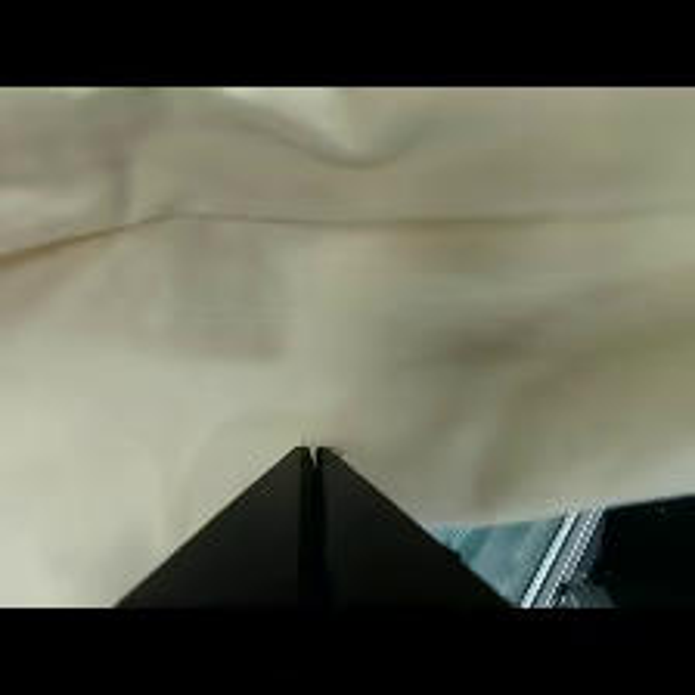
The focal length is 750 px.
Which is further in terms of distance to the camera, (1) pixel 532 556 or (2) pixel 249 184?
(1) pixel 532 556

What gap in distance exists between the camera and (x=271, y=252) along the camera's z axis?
0.922ft

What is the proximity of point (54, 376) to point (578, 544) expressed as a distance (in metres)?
0.35

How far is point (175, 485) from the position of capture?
0.841 feet

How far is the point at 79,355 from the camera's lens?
0.23 metres

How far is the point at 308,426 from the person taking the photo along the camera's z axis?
0.956 ft

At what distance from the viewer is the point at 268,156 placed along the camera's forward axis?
0.27 metres

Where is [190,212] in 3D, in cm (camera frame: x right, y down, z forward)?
(-4.6, -5.1, 26.0)

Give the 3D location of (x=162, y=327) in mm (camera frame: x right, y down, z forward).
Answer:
(-54, -11, 251)

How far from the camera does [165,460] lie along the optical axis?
0.832 feet

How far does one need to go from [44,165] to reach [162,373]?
75mm

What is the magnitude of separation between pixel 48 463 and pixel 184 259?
3.21 inches

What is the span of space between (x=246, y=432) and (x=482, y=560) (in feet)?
0.61

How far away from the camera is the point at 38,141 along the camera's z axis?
0.22 metres

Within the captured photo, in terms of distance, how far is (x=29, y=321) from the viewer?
221 mm

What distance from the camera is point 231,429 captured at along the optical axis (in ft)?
0.88

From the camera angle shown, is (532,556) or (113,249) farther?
(532,556)

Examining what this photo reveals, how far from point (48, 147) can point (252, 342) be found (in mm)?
96

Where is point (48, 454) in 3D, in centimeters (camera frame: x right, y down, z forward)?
(-8.4, 2.9, 22.7)

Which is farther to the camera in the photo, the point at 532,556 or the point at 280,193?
the point at 532,556

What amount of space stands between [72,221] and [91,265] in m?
0.01
